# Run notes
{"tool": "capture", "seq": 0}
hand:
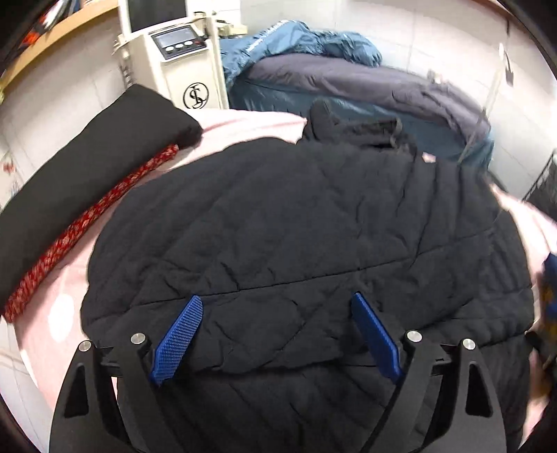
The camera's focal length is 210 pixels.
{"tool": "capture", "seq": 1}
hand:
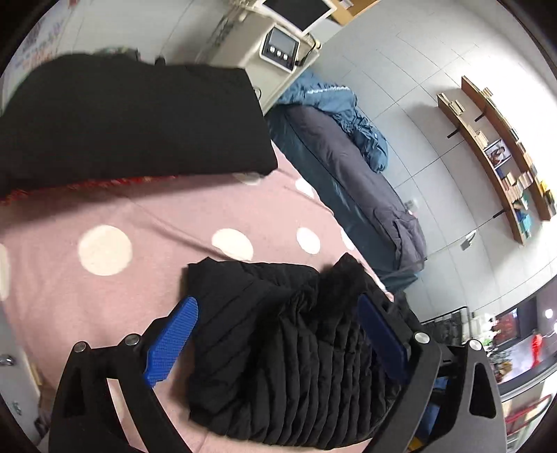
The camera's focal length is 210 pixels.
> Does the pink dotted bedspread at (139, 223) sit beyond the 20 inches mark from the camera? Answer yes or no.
no
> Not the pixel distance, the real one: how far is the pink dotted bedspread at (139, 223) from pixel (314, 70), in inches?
They're about 99.5 inches apart.
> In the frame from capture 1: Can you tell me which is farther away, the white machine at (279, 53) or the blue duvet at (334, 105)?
The blue duvet, I'd say.
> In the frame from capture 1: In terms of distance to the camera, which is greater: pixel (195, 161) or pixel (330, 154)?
It would be pixel (330, 154).
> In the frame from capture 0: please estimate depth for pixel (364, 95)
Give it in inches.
26.6 inches, roughly.
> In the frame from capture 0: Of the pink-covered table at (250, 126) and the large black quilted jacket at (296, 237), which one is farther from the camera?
That would be the pink-covered table.
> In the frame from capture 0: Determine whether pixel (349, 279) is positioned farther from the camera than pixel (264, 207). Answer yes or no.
no
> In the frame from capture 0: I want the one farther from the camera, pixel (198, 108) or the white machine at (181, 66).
Pixel (198, 108) is farther.
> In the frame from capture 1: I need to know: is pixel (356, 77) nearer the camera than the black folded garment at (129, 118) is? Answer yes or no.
no
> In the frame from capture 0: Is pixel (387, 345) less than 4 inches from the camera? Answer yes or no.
yes
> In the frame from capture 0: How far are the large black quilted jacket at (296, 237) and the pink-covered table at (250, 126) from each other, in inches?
approx 14.2 inches
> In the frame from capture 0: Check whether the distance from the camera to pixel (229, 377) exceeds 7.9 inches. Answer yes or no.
no
